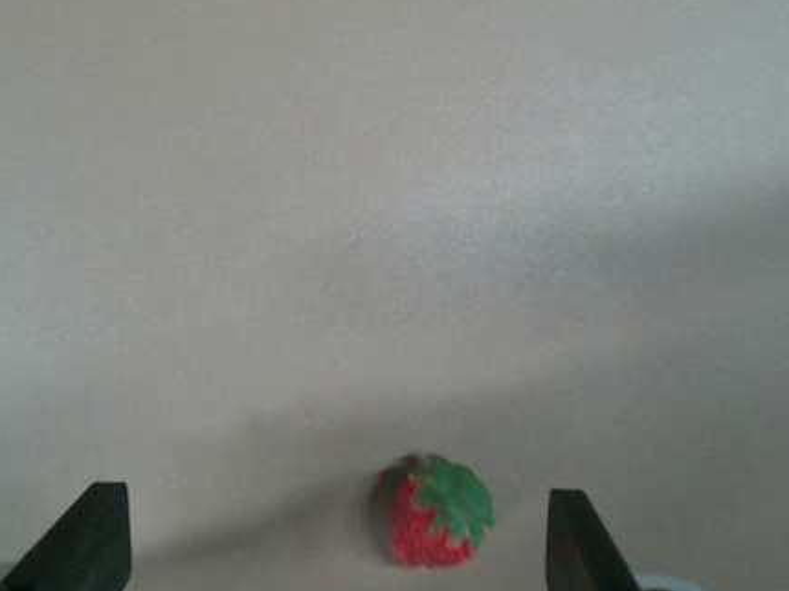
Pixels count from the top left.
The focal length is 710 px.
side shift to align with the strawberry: 27 mm right
